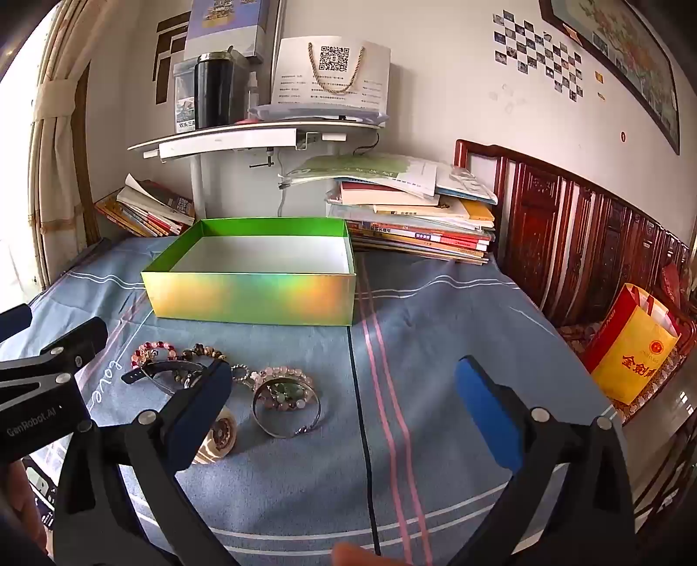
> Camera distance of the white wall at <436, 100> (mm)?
547 mm
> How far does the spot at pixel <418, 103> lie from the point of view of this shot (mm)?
554 mm
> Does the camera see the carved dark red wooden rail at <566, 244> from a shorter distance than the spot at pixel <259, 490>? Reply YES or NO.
NO
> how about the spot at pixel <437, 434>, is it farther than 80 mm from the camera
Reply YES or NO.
YES
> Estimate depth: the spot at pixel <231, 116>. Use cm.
40.2 cm
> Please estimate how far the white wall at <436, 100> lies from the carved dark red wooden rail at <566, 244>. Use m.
0.671 m
